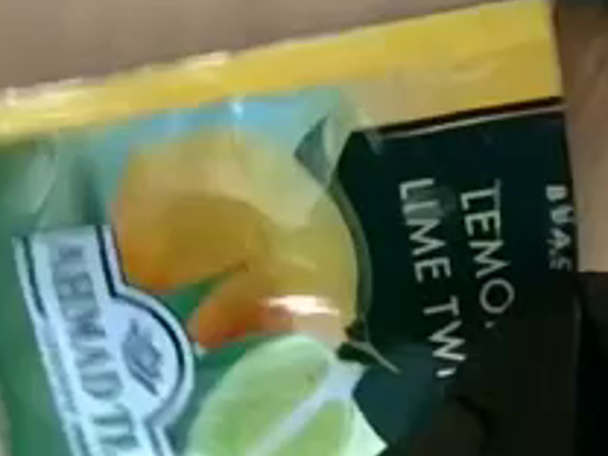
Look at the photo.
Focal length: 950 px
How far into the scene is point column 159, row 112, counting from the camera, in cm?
11 centimeters.
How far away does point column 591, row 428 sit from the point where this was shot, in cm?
8 centimeters.
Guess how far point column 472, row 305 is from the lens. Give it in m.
0.11 meters.
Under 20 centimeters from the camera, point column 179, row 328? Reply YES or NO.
YES.
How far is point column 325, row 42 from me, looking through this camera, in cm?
10 centimeters.
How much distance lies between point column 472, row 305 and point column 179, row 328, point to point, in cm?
3 centimeters.
